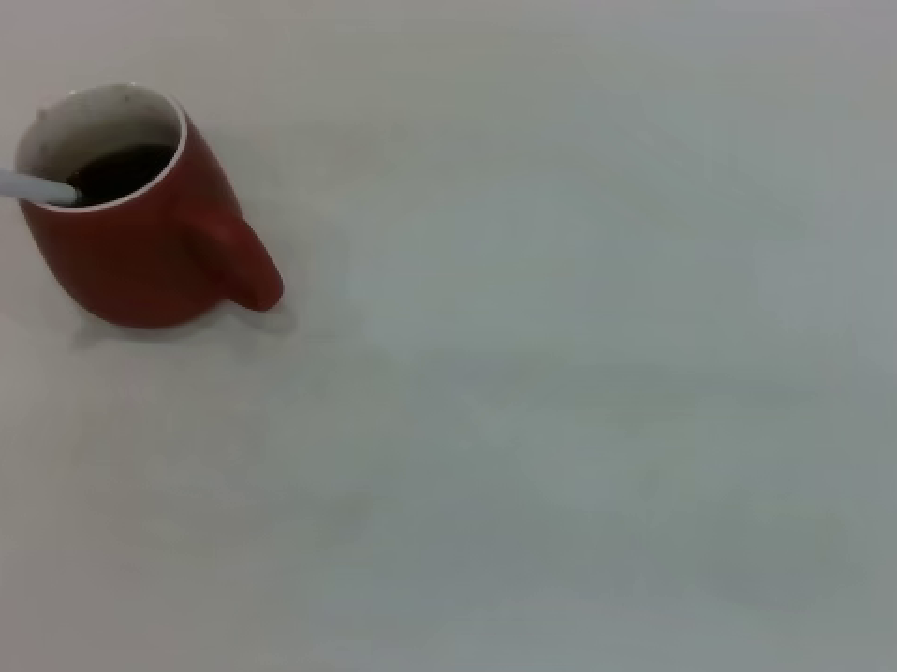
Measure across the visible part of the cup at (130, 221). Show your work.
Real span ≈ 9.3 cm
Endpoints: (48, 267), (222, 172)
Span in pixels = √((222 - 48)² + (267 - 172)²) = 198 px
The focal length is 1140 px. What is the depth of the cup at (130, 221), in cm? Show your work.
Distance = focal length × real span / span in pixels = 1140 × 9.3 / 198 = 53.5 cm
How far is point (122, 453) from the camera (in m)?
0.545
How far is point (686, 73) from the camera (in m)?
0.661
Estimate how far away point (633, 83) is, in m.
0.659
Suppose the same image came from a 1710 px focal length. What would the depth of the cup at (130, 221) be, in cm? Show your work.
Distance = focal length × real span / span in pixels = 1710 × 9.3 / 198 = 80.3 cm
